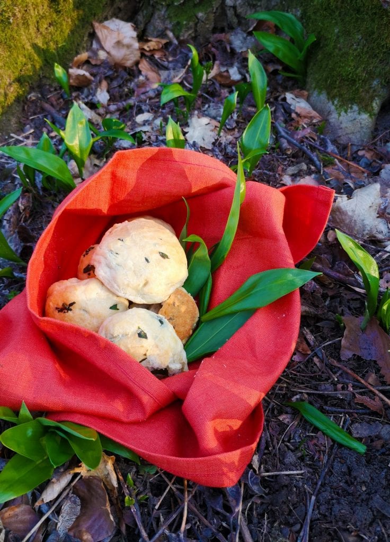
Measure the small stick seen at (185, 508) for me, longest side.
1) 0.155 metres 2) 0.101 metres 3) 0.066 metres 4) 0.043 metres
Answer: 4
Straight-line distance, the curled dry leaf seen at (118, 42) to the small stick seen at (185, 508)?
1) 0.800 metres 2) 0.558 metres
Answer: 2
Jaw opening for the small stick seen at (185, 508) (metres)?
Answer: 0.003 metres
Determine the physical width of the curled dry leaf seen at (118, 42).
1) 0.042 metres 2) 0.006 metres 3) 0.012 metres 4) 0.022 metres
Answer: 1
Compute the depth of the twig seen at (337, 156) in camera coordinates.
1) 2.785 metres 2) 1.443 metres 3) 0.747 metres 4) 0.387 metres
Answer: 3
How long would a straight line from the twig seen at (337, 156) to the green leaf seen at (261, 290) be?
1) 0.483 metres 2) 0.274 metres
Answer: 2
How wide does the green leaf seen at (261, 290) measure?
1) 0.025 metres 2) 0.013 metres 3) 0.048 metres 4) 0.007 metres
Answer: 1
